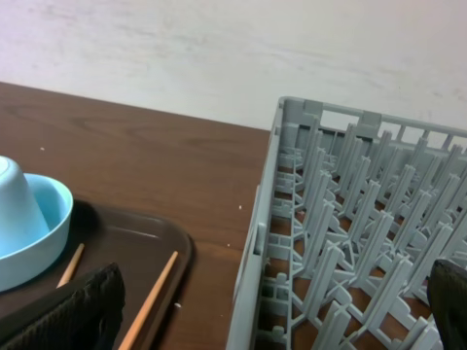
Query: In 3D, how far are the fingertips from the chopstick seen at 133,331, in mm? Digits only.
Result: 192
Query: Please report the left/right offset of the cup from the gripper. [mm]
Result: left by 200
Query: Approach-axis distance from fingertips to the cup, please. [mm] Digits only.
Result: 125
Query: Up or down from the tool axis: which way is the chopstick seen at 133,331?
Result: down
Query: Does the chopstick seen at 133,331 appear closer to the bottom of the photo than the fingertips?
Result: yes
